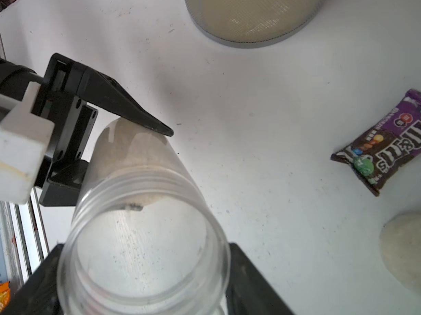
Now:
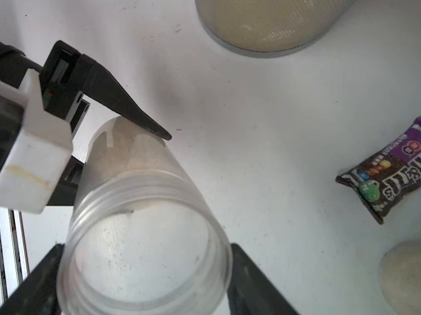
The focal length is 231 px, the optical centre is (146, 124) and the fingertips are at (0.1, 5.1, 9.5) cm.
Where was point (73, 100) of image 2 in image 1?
[71, 106]
